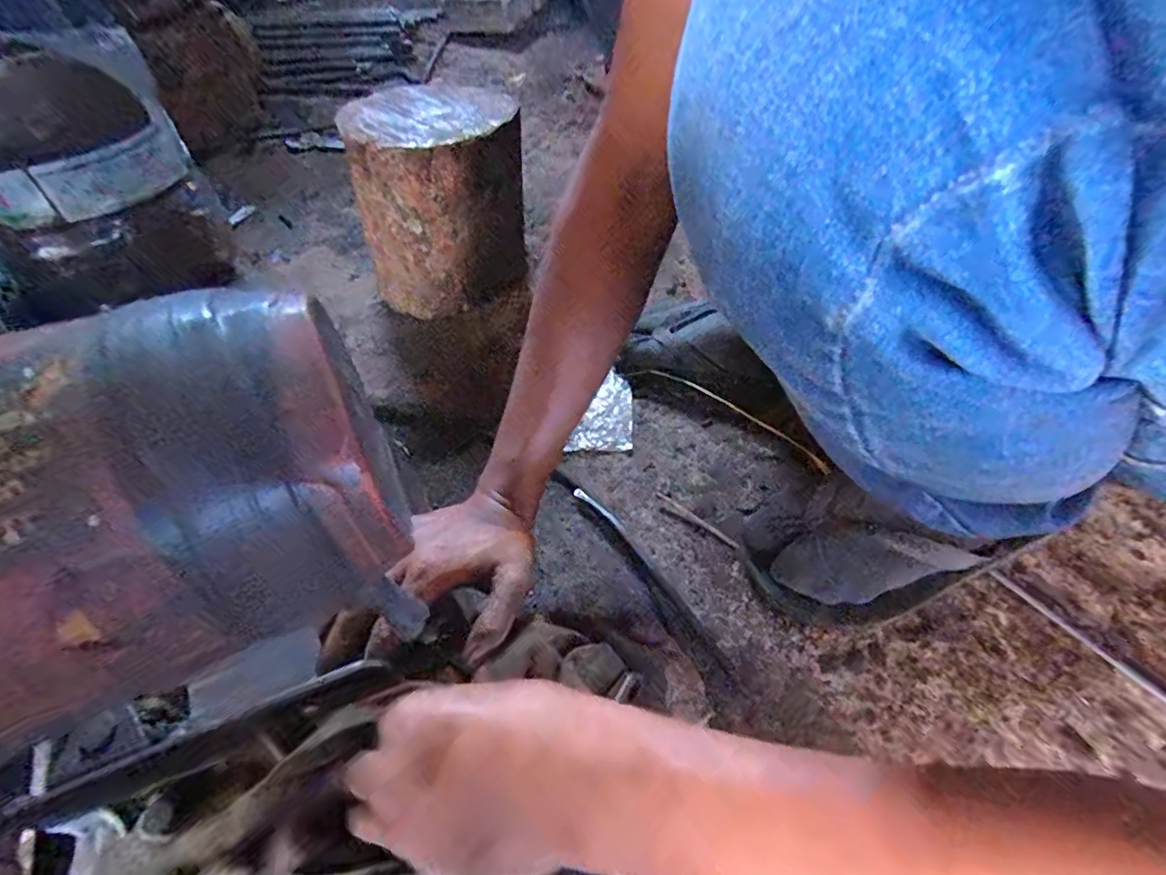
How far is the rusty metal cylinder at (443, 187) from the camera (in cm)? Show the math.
Edge pixels: (431, 83), (431, 319)
Physical size ≈ 28.1 cm
Size in the image = 319 − 83 = 236 px
Focal length ≈ 530 px
Depth = focal length × physical size ÷ size in the image = 530 × 28.1 ÷ 236 = 63.1 cm
